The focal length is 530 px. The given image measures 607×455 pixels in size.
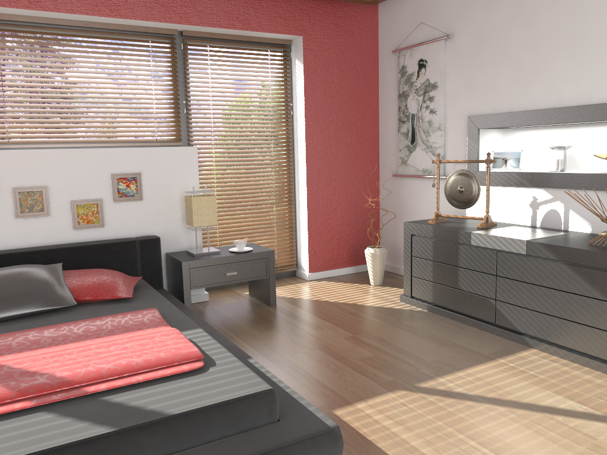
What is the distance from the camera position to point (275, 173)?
465 cm

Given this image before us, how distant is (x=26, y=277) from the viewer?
112 inches

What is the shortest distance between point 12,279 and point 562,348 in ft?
9.75

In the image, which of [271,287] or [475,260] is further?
[271,287]

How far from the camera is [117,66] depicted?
394 cm

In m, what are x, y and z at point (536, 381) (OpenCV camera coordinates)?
(1.13, 0.75, 2.56)

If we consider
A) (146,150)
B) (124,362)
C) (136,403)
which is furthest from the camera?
(146,150)

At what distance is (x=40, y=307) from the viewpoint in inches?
109

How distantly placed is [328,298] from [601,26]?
2.53 meters

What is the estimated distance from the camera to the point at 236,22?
4.12 m

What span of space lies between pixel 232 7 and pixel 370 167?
1842mm

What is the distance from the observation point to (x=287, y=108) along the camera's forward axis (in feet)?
15.3

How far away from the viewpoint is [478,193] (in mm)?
3564

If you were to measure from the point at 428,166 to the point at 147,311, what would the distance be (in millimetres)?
2662

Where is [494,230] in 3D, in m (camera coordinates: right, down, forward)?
(1.21, 0.02, 3.34)

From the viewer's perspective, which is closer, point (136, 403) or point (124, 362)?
point (136, 403)

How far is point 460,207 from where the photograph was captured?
367 cm

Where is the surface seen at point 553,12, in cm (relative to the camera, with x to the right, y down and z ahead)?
(157, -135, 329)

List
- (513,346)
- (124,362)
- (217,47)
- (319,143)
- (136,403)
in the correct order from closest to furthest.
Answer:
1. (136,403)
2. (124,362)
3. (513,346)
4. (217,47)
5. (319,143)

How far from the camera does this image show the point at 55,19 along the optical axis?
11.9 ft

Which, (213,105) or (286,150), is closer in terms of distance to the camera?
(213,105)

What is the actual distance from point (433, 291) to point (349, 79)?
2101 millimetres

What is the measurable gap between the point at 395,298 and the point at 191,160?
188 centimetres
